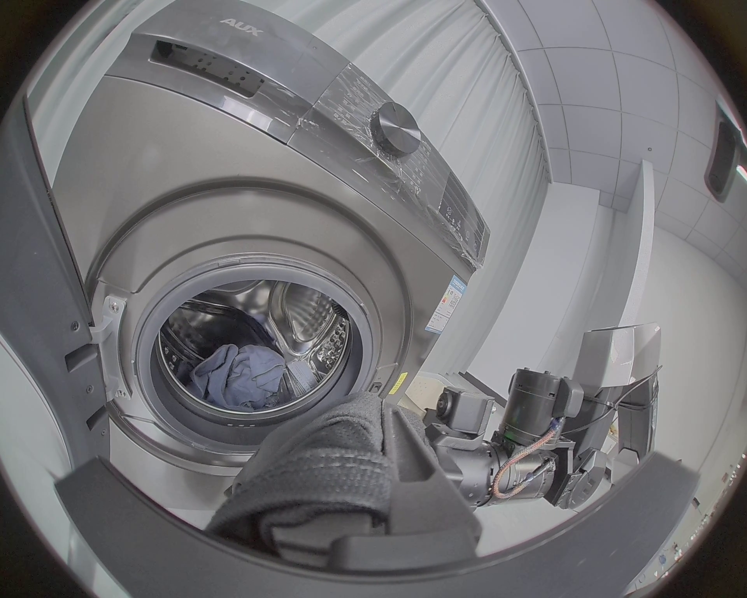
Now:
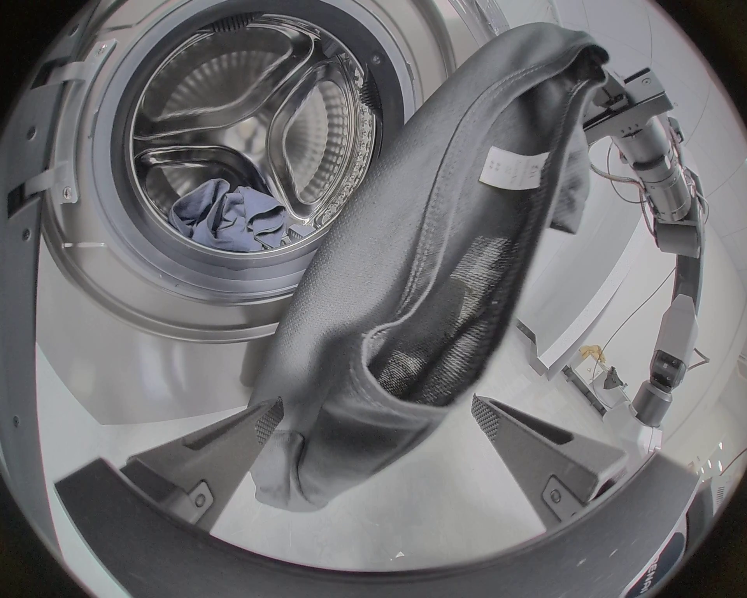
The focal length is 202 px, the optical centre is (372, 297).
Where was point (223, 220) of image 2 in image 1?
[233, 372]
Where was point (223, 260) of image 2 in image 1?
[233, 418]
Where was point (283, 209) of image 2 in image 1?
[280, 363]
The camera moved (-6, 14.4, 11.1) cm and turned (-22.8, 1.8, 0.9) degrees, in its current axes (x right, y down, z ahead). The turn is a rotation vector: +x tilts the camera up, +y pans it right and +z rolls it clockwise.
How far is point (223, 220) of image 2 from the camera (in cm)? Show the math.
In image 1: (233, 372)
Lens distortion: too large to triangulate
Depth by eye ≈ 28.3 cm
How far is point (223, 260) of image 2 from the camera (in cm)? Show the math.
In image 1: (233, 418)
Lens distortion: too large to triangulate
Depth by eye ≈ 22.7 cm
